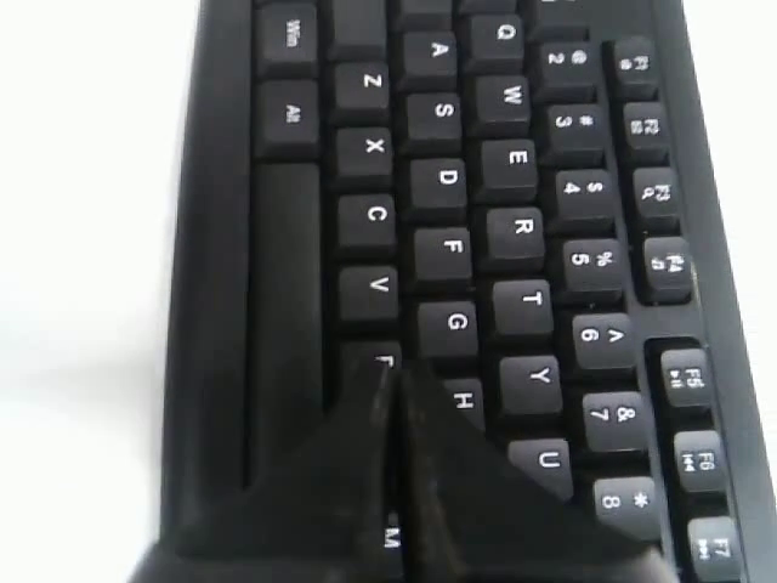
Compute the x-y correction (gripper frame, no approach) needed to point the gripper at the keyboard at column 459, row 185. To center the keyboard at column 459, row 185 on the tool axis, the gripper moves 1.8 centimetres to the right and 3.9 centimetres up.
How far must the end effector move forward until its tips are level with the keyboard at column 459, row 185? Estimated 5.3 centimetres.
